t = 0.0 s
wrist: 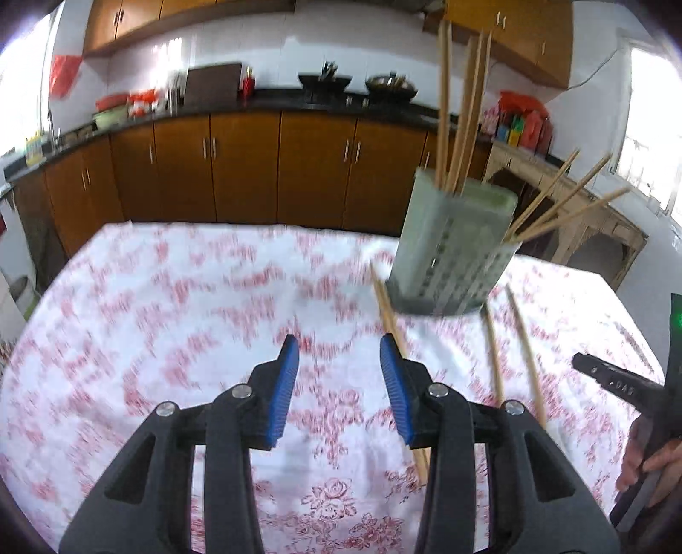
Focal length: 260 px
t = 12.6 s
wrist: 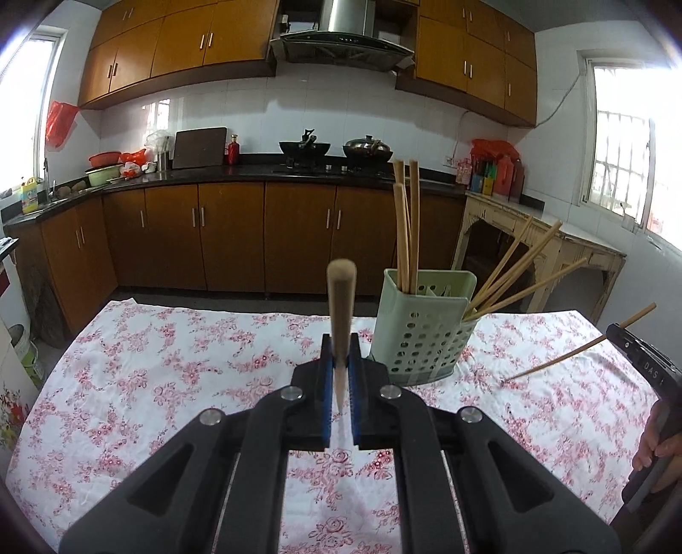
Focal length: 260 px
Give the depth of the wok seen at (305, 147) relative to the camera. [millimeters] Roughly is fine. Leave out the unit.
1327
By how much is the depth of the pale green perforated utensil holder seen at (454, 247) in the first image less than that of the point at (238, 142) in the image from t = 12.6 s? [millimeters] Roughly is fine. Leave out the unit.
1383
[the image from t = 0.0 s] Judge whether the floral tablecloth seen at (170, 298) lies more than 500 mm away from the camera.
No
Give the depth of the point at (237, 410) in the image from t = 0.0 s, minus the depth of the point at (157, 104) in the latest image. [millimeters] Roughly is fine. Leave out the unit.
-1270
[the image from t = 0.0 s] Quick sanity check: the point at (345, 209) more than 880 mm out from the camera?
Yes
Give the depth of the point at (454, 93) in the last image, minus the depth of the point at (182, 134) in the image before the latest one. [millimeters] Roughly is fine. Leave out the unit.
282
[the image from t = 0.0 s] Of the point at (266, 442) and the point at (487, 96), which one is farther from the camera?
point at (487, 96)
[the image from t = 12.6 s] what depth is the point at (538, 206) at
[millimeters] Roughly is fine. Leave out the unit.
1528
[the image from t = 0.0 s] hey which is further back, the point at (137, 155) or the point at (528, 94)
point at (528, 94)
